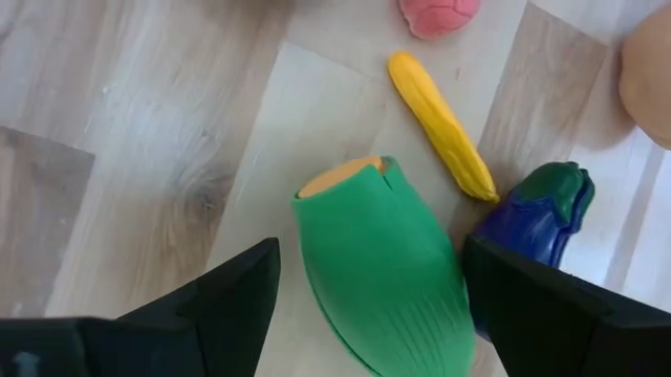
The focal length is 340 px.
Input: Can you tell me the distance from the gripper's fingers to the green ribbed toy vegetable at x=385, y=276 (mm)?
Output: 15
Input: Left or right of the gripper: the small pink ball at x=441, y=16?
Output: right
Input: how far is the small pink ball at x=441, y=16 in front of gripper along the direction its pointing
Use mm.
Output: 35
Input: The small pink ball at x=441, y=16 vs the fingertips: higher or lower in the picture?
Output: higher
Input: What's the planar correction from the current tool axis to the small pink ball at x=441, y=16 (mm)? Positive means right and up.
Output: (26, 73)
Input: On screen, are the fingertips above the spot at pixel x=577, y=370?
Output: yes
